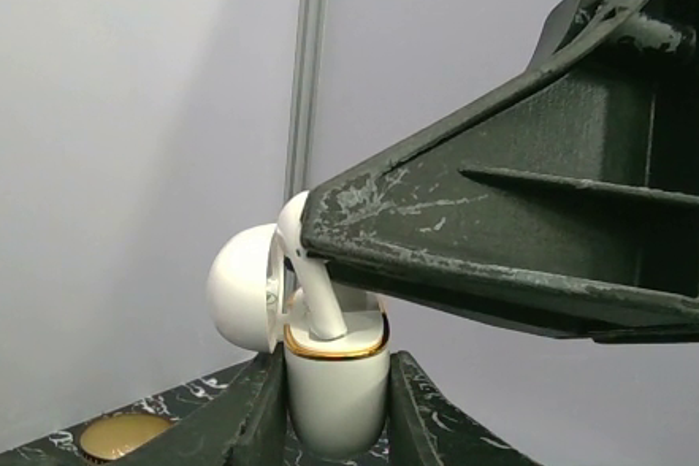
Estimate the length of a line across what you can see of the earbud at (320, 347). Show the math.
Actual size ≈ 5.1 cm
Edge pixels: (242, 232), (379, 433)
Apparent size = √((379 - 242)² + (433 - 232)²) = 243 px
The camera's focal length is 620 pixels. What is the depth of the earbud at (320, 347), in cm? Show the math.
Depth = focal length × actual size / apparent size = 620 × 5.1 / 243 = 13.0 cm
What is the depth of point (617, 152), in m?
0.135
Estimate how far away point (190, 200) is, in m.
0.893
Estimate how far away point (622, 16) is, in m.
0.128
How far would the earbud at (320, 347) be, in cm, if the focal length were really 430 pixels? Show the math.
Depth = focal length × actual size / apparent size = 430 × 5.1 / 243 = 9.0 cm
